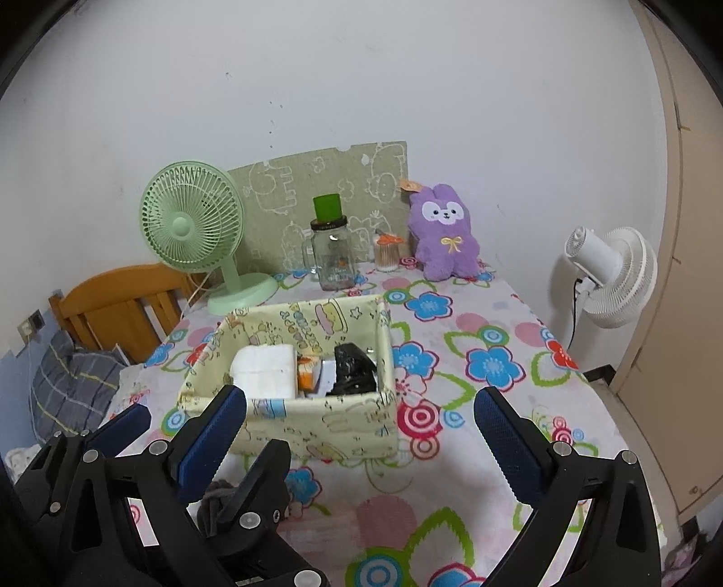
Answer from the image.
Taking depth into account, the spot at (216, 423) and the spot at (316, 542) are 18 centimetres apart.
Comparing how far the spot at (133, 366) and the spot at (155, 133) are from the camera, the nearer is the spot at (155, 133).
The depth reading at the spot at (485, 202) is 60 centimetres.
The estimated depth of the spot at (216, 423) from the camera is 8 centimetres.
